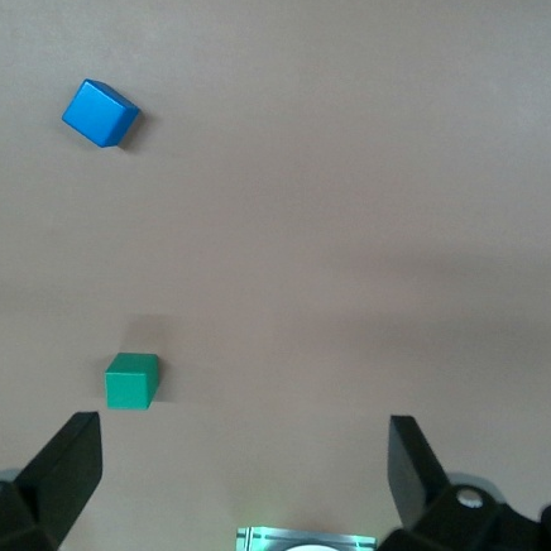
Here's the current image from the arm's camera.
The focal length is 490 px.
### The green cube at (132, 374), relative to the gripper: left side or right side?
left

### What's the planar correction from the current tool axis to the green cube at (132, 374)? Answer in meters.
left: 0.162 and down: 0.133

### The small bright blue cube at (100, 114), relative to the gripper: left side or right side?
left

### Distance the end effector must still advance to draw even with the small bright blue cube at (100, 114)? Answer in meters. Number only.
0.346

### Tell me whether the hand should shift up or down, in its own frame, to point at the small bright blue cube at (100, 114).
up

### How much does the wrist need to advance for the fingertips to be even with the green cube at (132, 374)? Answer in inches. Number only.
15.6

